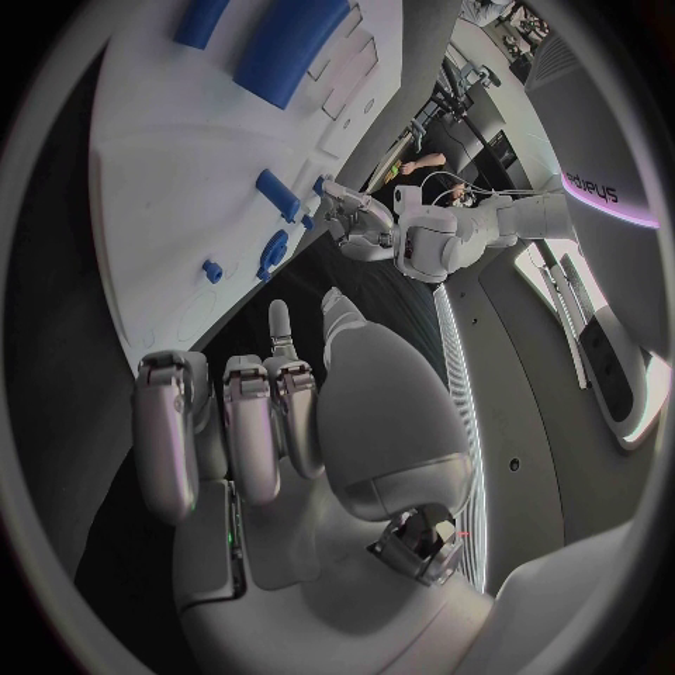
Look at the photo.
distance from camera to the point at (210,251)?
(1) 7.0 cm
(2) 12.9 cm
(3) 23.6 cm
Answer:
(2)
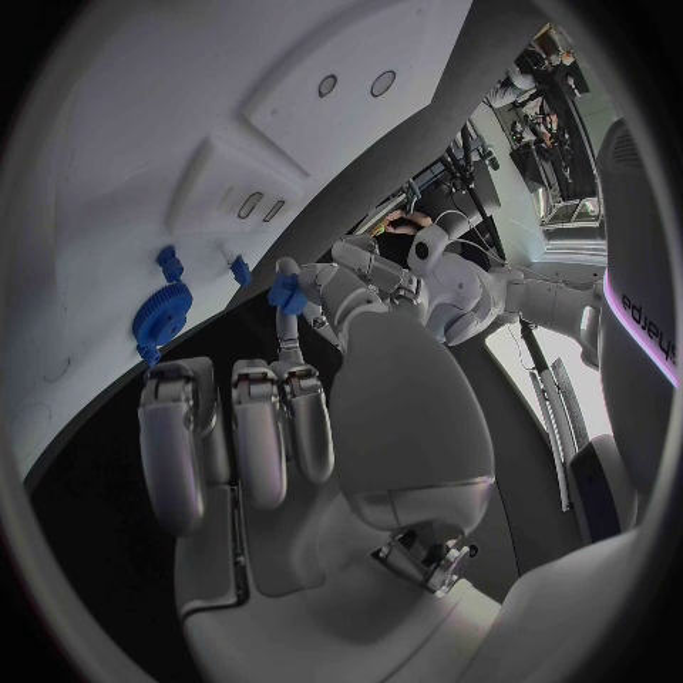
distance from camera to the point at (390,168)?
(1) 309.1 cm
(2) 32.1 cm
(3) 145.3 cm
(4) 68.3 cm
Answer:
(2)
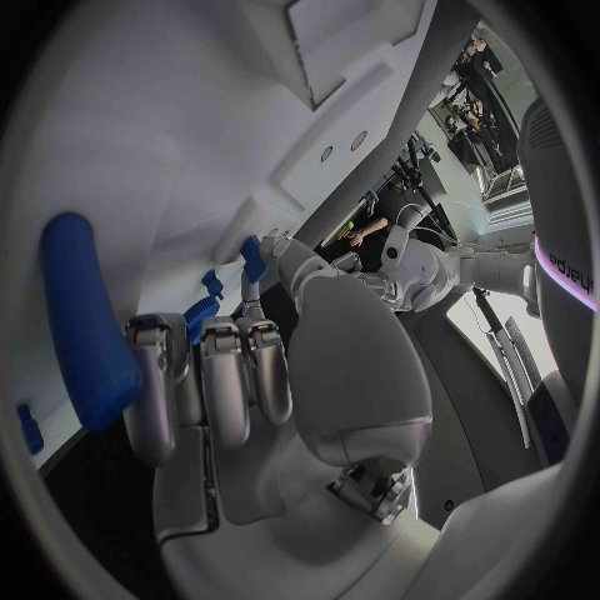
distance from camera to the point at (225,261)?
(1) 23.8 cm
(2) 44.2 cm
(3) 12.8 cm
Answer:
(3)
